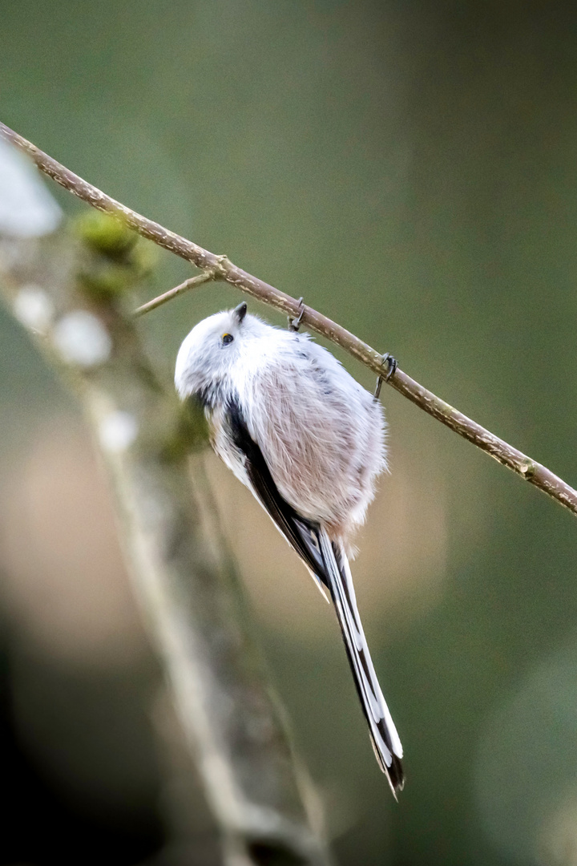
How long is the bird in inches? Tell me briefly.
close to 5.2 inches
